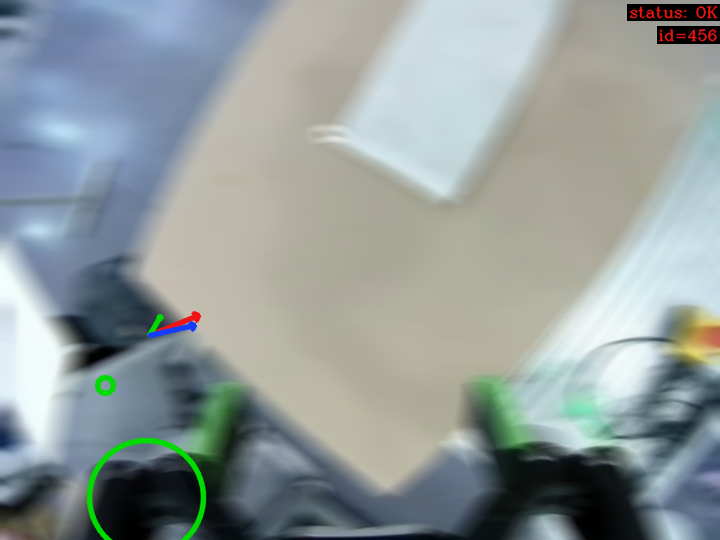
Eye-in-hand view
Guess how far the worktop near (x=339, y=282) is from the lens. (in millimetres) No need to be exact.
Close to 563mm.
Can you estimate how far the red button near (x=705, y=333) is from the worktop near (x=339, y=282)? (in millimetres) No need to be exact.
They're about 586mm apart.
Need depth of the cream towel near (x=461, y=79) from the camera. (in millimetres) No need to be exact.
475mm or so.
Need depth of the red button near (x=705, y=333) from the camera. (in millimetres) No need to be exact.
The camera is 472mm from the red button near (x=705, y=333).
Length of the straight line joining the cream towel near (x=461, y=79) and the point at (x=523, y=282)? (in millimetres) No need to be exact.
Roughly 275mm in a straight line.
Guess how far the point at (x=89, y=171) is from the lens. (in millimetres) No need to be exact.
The point at (x=89, y=171) sits about 1808mm away.
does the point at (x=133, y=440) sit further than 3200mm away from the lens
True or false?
false
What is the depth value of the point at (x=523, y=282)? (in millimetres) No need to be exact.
The point at (x=523, y=282) sits about 496mm away.
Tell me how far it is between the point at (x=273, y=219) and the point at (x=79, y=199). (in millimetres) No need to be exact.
The distance is about 1784mm.
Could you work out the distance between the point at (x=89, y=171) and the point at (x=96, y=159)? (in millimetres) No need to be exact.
About 85mm, straight-line.
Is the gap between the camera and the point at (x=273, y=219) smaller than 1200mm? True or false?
true
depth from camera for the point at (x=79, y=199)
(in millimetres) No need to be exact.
Approximately 1733mm.
